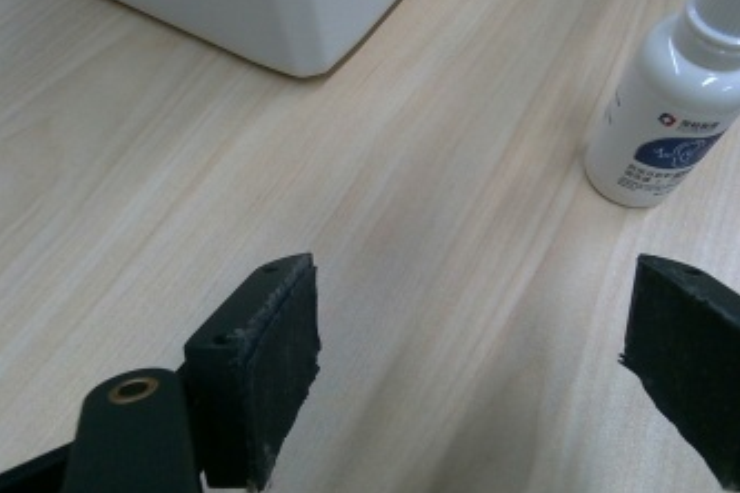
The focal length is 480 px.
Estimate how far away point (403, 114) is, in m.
0.172
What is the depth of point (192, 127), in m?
0.168
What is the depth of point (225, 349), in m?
0.064
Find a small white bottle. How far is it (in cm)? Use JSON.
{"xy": [694, 76], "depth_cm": 11.0}
